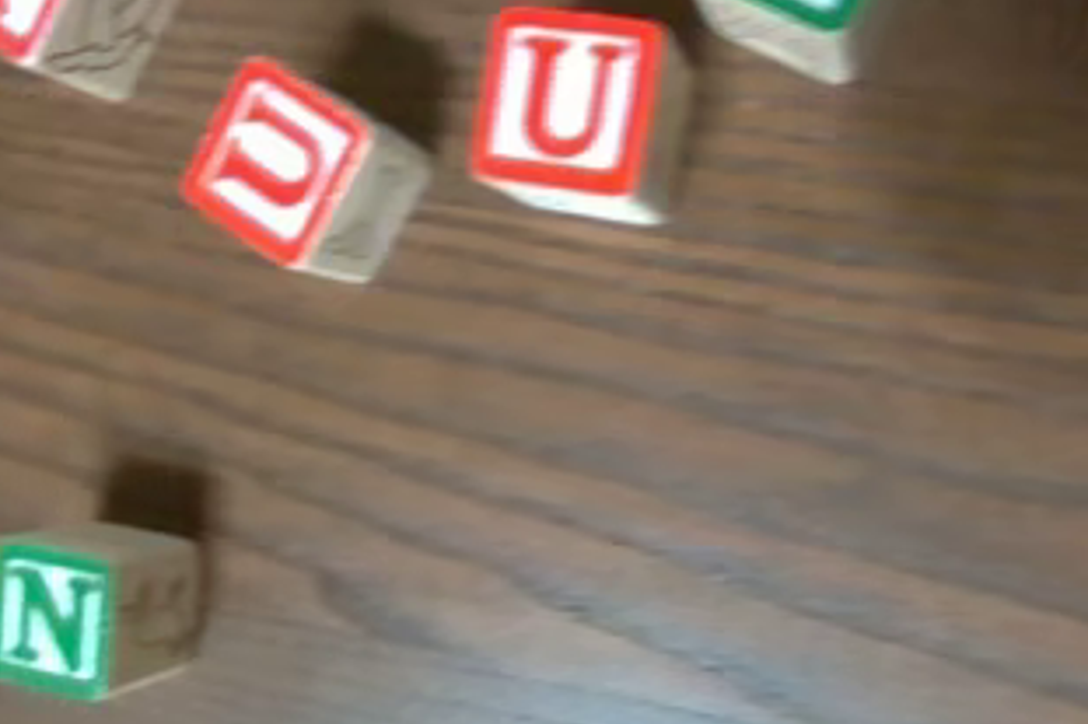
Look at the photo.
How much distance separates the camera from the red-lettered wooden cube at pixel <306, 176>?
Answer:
about 21 centimeters
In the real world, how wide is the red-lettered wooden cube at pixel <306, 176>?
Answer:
about 4 centimeters
